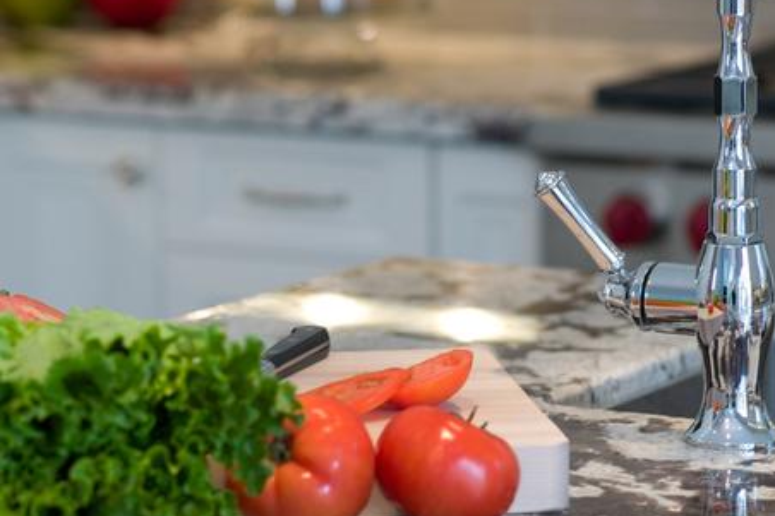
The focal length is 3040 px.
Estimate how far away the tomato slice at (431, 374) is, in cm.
171.1
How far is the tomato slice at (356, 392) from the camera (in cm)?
168.8
